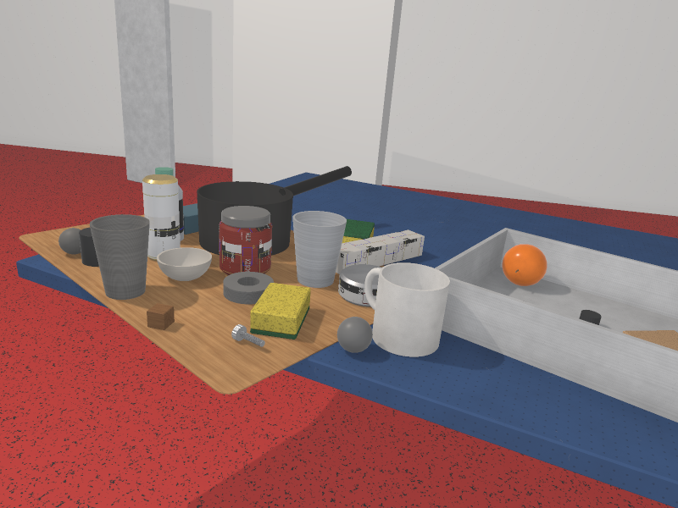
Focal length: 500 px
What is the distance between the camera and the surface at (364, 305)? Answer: 0.712 metres
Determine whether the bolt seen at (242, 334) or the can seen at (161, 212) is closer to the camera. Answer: the bolt
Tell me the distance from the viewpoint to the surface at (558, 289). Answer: 0.828 metres
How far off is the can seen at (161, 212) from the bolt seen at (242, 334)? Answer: 0.294 metres
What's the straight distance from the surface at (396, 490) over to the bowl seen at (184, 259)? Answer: 0.773 metres
